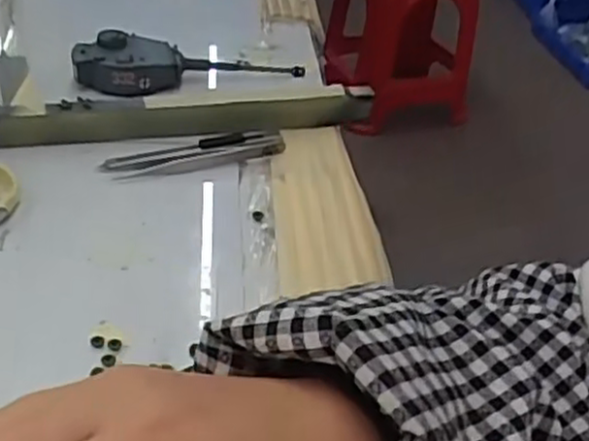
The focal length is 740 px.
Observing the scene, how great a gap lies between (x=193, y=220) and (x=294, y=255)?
2.81 inches

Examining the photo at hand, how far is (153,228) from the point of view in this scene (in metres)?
0.448

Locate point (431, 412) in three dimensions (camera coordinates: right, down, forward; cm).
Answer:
(3.8, 5.4, 20.9)

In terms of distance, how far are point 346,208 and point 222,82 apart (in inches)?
8.06

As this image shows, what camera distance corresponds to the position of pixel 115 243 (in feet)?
1.399

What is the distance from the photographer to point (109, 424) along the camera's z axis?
181 millimetres

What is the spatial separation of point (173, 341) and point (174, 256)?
0.234 feet

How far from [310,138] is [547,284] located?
0.240 m

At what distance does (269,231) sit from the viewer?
1.481 ft

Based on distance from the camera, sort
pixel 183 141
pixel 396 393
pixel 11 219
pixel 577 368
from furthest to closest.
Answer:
pixel 183 141 > pixel 11 219 > pixel 577 368 > pixel 396 393

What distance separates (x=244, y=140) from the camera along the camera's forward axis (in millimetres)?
529

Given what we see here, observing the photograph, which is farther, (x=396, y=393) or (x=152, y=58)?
(x=152, y=58)

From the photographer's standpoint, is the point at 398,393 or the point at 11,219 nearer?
the point at 398,393

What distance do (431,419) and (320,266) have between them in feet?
0.765

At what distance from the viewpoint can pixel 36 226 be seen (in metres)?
0.438

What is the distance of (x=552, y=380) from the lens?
305 millimetres

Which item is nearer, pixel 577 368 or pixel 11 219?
pixel 577 368

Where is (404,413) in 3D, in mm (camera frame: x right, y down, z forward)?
(30, 53, 201)

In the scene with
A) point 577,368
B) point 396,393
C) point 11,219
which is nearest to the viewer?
point 396,393

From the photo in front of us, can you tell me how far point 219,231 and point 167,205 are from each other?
0.141 feet

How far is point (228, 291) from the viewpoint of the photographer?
0.406 metres

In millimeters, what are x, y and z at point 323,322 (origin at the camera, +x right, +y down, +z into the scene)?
(8, 31, 221)

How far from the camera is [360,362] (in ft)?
0.685
